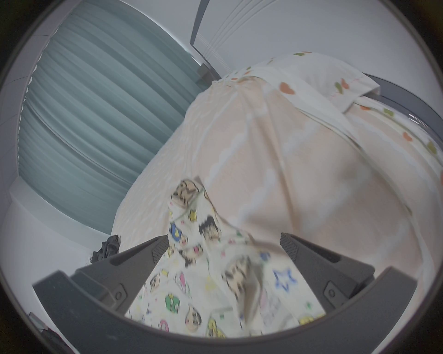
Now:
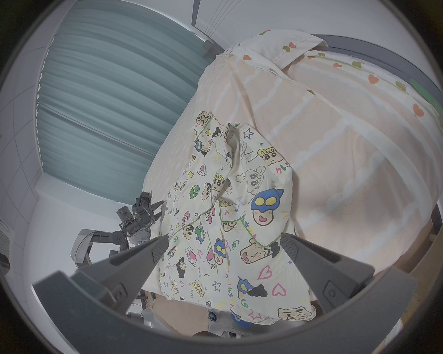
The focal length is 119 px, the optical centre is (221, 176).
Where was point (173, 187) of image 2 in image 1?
hidden
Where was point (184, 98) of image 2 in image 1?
[170, 125]
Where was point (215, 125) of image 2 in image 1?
[207, 211]
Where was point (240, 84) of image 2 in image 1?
[272, 147]
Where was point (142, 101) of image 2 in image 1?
[124, 123]
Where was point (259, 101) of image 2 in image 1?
[321, 209]
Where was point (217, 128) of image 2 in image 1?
[211, 221]
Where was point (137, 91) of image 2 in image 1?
[120, 110]
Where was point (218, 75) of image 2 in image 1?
[219, 112]
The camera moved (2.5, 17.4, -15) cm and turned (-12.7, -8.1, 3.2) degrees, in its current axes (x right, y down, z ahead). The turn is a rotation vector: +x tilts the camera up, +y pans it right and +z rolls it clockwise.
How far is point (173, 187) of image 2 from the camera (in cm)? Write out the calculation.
In image 1: hidden, so can't triangulate
Estimated depth ≈ 49.7 cm
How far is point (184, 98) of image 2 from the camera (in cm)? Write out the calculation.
In image 1: (170, 125)
Lens distortion: too large to triangulate
Estimated depth ≈ 131.7 cm
